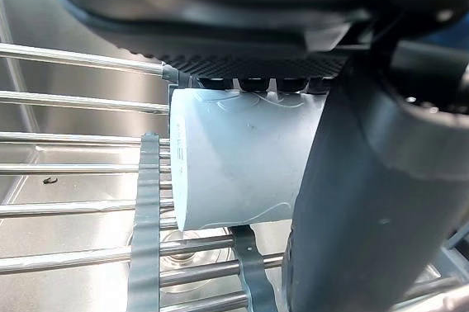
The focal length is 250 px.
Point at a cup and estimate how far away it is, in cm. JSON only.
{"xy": [243, 172], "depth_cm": 9.1}
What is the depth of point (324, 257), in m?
0.065
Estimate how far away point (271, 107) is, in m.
0.098
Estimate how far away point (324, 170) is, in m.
0.061
